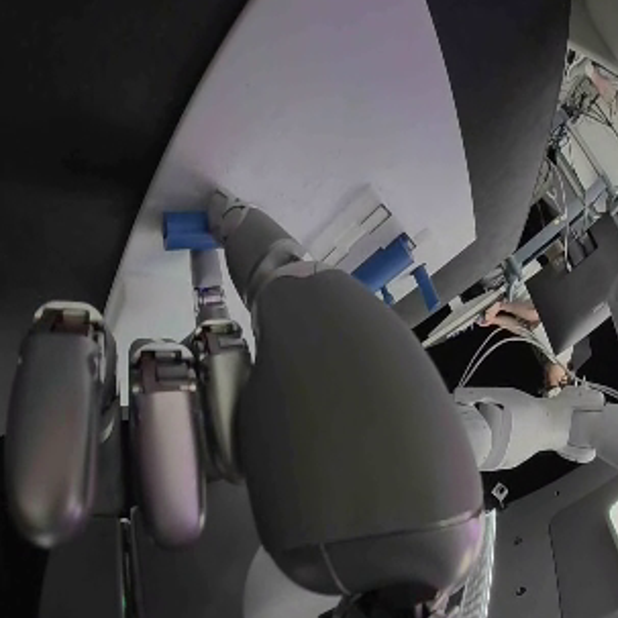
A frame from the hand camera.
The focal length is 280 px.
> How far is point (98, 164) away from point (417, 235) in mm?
254
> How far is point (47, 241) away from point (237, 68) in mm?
103
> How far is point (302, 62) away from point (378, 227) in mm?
109
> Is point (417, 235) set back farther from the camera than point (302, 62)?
Yes
